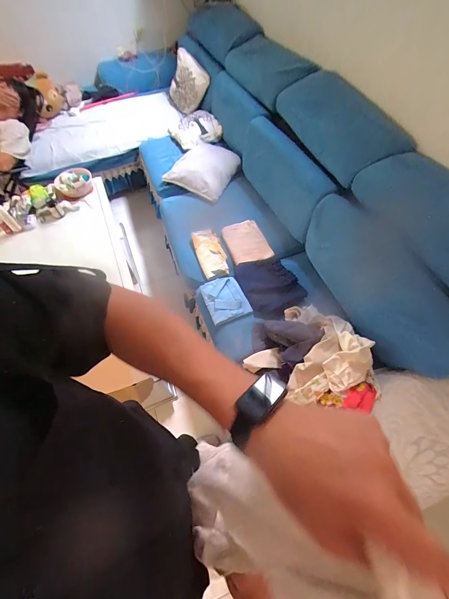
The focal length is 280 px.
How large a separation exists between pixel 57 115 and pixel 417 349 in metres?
2.839

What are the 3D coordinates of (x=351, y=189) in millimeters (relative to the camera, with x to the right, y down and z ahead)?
(566, -487, 1222)

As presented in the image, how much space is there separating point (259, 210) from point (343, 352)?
1.008 metres

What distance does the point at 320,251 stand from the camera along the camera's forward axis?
1.382m

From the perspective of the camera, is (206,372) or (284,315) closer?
(206,372)

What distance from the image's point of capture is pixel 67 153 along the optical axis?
2.144 meters

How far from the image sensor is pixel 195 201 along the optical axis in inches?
72.12

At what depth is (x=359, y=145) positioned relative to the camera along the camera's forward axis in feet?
3.980

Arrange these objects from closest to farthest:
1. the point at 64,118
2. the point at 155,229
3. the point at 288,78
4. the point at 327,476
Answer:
the point at 327,476 < the point at 288,78 < the point at 155,229 < the point at 64,118

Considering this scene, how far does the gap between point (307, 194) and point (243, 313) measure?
70.6cm

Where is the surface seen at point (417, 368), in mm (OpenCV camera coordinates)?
(722, 257, 1031)

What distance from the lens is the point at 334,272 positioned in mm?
1367

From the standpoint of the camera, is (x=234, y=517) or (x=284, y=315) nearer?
(x=234, y=517)

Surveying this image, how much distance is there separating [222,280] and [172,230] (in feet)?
2.396

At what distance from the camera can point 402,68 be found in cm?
135.0

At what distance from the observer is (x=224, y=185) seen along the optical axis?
5.754ft

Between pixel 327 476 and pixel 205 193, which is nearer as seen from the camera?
pixel 327 476

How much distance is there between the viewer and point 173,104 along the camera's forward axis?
7.838 ft

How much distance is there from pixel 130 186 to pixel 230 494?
2.454 m

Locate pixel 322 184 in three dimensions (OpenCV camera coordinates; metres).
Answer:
(0.490, -0.573, 1.370)

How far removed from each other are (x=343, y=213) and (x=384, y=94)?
0.777 m

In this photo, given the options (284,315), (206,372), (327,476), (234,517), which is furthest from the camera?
(284,315)

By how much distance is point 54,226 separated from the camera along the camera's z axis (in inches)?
64.83
